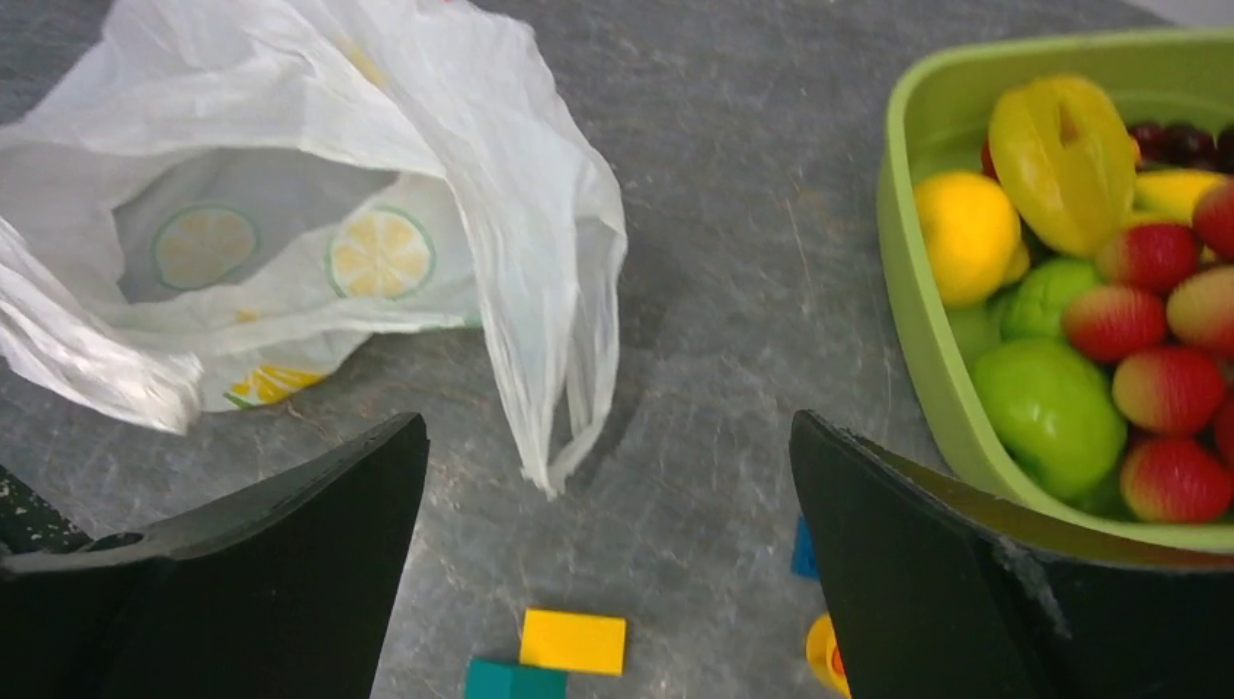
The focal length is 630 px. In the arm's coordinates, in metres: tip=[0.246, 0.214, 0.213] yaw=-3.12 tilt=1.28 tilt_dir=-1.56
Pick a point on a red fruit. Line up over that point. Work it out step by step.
Red fruit: at (1116, 313)
Spot straight below the gripper: (609, 530)
Error right in the picture ≈ 0.232 m
Error up in the picture ≈ 0.083 m
Picture right, in the arm's axes = (cos(yaw), sin(yaw)) = (cos(-3.12), sin(-3.12)) = (-1.000, -0.022)
Picture up, in the arm's axes = (-sin(yaw), cos(yaw)) = (0.022, -1.000)
Move = error right · picture right + error up · picture up = 0.232 · (-1.000, -0.022) + 0.083 · (0.022, -1.000) = (-0.230, -0.088) m
Target = tip + move = (0.246, 0.214) + (-0.230, -0.088) = (0.016, 0.126) m
Distance to move = √((-0.230)² + (-0.088)²) = 0.246 m
Lined up before moving (within 0.02 m)? 0.246 ≥ 0.02, so no
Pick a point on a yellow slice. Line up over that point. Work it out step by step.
Yellow slice: at (379, 258)
Spot straight below the gripper: (609, 530)
Error right in the picture ≈ -0.122 m
Error up in the picture ≈ 0.135 m
Picture right, in the arm's axes = (cos(yaw), sin(yaw)) = (cos(-3.12), sin(-3.12)) = (-1.000, -0.022)
Picture up, in the arm's axes = (-sin(yaw), cos(yaw)) = (0.022, -1.000)
Move = error right · picture right + error up · picture up = -0.122 · (-1.000, -0.022) + 0.135 · (0.022, -1.000) = (0.125, -0.132) m
Target = tip + move = (0.246, 0.214) + (0.125, -0.132) = (0.371, 0.082) m
Distance to move = √(0.125² + (-0.132)²) = 0.182 m
Lined up before moving (within 0.02 m)? 0.182 ≥ 0.02, so no
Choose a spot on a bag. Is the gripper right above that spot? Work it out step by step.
Bag: at (306, 175)
Spot straight below the gripper: (609, 530)
Error right in the picture ≈ -0.200 m
Error up in the picture ≈ 0.227 m
Picture right, in the arm's axes = (cos(yaw), sin(yaw)) = (cos(-3.12), sin(-3.12)) = (-1.000, -0.022)
Picture up, in the arm's axes = (-sin(yaw), cos(yaw)) = (0.022, -1.000)
Move = error right · picture right + error up · picture up = -0.200 · (-1.000, -0.022) + 0.227 · (0.022, -1.000) = (0.205, -0.223) m
Target = tip + move = (0.246, 0.214) + (0.205, -0.223) = (0.451, -0.009) m
Distance to move = √(0.205² + (-0.223)²) = 0.303 m
Lined up (within 0.02 m)? 0.303 ≥ 0.02, so no
